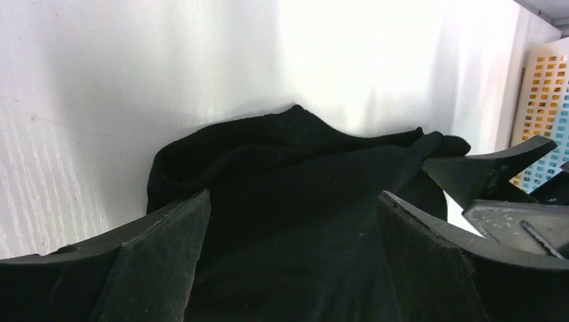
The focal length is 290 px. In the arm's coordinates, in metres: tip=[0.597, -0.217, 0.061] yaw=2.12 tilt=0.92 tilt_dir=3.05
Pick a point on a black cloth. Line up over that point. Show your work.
Black cloth: at (295, 177)
Spot straight below the gripper: (257, 186)
Offset right in the image ≈ 0.028 m
Offset up in the image ≈ 0.002 m
Image right, in the arm's axes = (cos(yaw), sin(yaw)) = (cos(2.12), sin(2.12)) = (-0.522, 0.853)
Image up, in the arm's axes = (-sin(yaw), cos(yaw)) = (-0.853, -0.522)
Move = offset right * image right + offset up * image up = 0.028 * (-0.522, 0.853) + 0.002 * (-0.853, -0.522) = (-0.016, 0.023) m
New position = tip + move = (0.597, -0.217) + (-0.016, 0.023) = (0.581, -0.194) m
Distance to move = sqrt((-0.016)^2 + 0.023^2) = 0.028 m
Lined up to begin with (within 0.02 m)? 0.028 >= 0.02, so no
